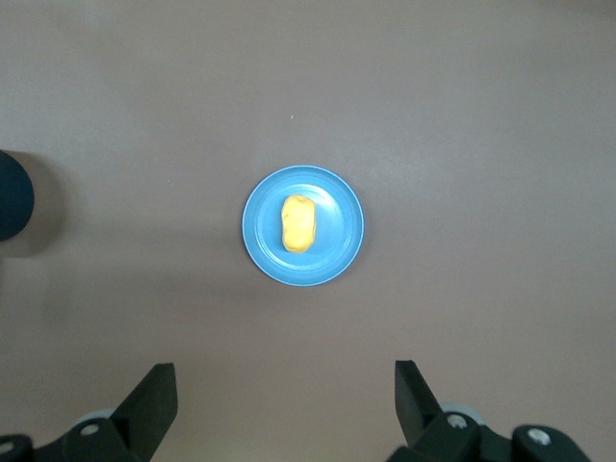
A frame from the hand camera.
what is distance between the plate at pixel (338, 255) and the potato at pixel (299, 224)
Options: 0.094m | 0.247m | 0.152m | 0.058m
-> 0.094m
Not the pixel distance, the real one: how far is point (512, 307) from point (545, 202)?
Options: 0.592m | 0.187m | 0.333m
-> 0.187m
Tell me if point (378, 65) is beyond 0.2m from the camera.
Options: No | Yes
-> Yes
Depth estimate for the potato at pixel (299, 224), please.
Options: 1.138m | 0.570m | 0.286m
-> 0.570m
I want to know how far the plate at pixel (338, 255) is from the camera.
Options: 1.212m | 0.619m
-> 0.619m
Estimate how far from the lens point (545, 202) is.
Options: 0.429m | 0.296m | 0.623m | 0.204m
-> 0.623m
